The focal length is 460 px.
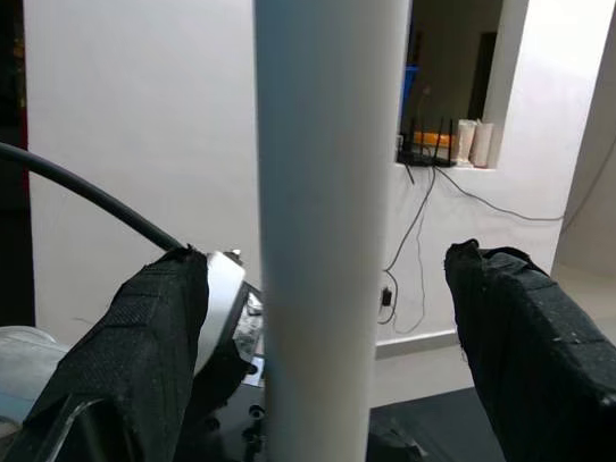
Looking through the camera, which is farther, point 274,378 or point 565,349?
point 274,378

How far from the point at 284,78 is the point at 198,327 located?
5.4 centimetres

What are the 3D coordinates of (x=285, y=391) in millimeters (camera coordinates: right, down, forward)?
(-5, 34, 100)

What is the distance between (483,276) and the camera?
0.087m

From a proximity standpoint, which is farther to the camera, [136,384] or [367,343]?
[367,343]

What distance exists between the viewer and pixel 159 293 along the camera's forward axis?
79 millimetres

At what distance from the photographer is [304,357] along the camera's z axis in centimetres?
9.6

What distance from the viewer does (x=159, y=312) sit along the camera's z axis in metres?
0.073

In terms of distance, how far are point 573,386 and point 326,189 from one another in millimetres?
46

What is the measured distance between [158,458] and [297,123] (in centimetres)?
5.8

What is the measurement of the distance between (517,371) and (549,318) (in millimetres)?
10

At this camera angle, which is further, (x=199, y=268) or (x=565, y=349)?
(x=199, y=268)

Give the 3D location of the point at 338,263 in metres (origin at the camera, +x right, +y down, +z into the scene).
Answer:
(0.006, 0.006, 0.088)

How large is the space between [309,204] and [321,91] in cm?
2.0

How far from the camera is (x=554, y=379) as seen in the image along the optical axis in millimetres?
66

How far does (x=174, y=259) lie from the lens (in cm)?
9.4

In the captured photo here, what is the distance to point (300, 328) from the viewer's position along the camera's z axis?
94mm

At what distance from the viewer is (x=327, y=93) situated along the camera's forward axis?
74 mm

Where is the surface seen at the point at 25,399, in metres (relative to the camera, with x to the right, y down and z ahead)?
(-0.128, 0.076, 0.205)

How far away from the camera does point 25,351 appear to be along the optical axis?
22.0 centimetres
